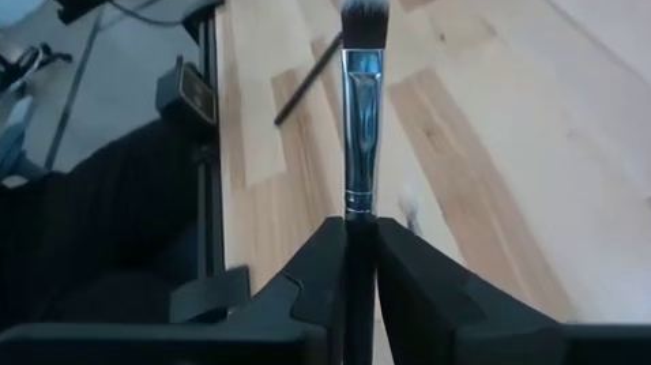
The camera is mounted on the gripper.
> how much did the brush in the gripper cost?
can't tell from the photo
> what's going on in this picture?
a dark gripper is holding a brush with dark bristles and a shiny metal band upright over a light wooden surface, with a dark, cluttered area off to the left.
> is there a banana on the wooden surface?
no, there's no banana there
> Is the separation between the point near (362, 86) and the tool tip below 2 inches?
yes
